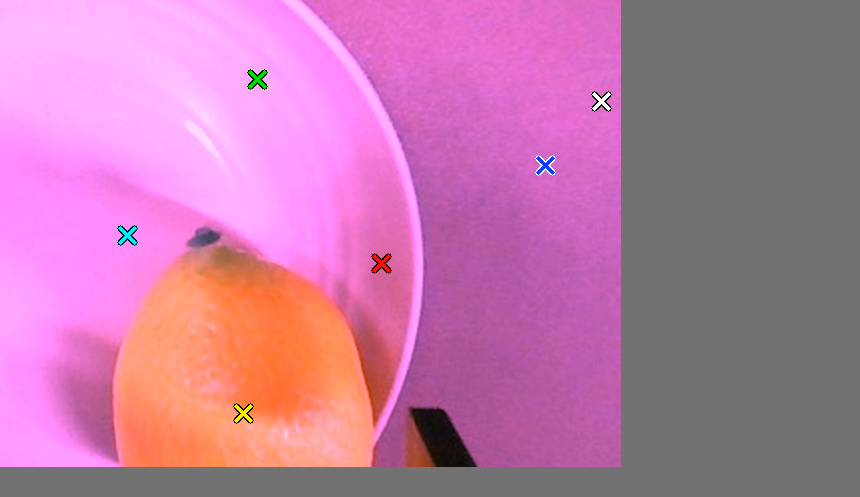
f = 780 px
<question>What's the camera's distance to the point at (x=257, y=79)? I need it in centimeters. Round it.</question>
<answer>19 centimeters</answer>
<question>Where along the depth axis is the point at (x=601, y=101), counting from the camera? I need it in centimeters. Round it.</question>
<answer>24 centimeters</answer>
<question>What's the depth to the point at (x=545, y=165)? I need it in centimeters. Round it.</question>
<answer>24 centimeters</answer>
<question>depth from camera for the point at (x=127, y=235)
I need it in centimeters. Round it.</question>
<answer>20 centimeters</answer>
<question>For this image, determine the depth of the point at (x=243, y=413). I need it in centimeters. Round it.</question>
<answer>17 centimeters</answer>
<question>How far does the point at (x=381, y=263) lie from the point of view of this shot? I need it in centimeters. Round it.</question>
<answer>21 centimeters</answer>
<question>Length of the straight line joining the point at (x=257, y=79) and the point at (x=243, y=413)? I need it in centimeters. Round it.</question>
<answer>8 centimeters</answer>
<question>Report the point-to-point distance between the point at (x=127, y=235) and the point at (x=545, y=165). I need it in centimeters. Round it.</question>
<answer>13 centimeters</answer>
